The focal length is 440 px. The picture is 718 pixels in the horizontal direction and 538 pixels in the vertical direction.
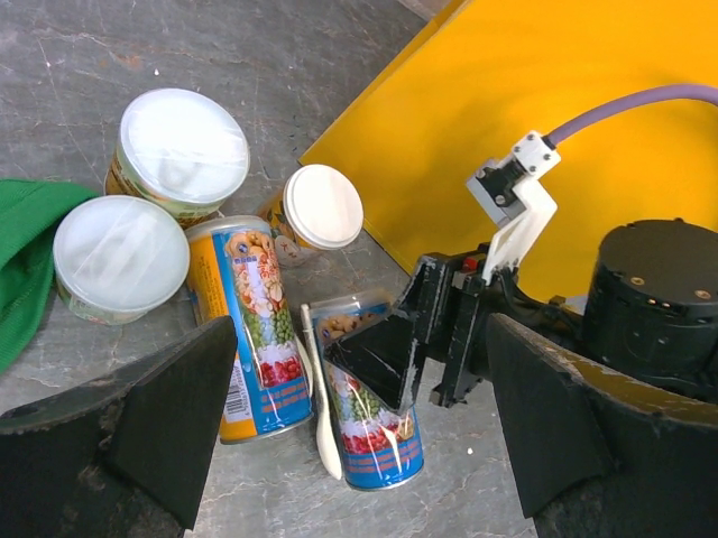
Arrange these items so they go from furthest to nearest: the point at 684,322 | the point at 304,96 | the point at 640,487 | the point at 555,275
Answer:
the point at 304,96
the point at 555,275
the point at 684,322
the point at 640,487

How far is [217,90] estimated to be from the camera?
380 mm

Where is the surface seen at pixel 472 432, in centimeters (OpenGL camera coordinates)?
(11.3, -17.2, -45.9)

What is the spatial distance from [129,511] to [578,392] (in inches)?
3.51

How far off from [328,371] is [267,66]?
0.968 ft

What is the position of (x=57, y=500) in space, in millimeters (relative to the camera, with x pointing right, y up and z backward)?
(-46, -35, -65)

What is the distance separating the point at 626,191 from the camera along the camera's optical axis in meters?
0.285

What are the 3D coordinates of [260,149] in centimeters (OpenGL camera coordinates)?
(-9.4, 10.6, -39.2)

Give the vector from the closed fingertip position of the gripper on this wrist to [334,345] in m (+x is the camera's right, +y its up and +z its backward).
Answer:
(-0.019, -0.035, -0.159)

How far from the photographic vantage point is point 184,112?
264mm

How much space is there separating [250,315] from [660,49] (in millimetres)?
272

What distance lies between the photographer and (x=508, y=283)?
0.260 m

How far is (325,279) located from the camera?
0.397 m

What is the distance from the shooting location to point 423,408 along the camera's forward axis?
427mm

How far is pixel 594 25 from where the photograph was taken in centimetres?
22.9

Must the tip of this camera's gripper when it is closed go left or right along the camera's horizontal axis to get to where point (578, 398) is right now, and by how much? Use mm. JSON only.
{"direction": "right", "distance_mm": 43}

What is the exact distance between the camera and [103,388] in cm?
8.9

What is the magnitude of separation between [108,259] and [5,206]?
6.6cm

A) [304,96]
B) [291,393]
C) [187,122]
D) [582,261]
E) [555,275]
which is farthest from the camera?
[304,96]

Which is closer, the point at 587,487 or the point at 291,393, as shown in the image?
the point at 587,487

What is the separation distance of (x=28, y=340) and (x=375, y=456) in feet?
0.751

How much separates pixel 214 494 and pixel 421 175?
11.05 inches

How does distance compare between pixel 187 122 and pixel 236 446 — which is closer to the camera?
pixel 187 122

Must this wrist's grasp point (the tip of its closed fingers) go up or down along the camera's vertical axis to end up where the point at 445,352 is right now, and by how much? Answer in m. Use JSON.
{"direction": "down", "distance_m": 0.033}

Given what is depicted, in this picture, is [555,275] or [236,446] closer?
[236,446]

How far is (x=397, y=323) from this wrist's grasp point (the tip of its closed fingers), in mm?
122

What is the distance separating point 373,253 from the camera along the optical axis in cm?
43.8
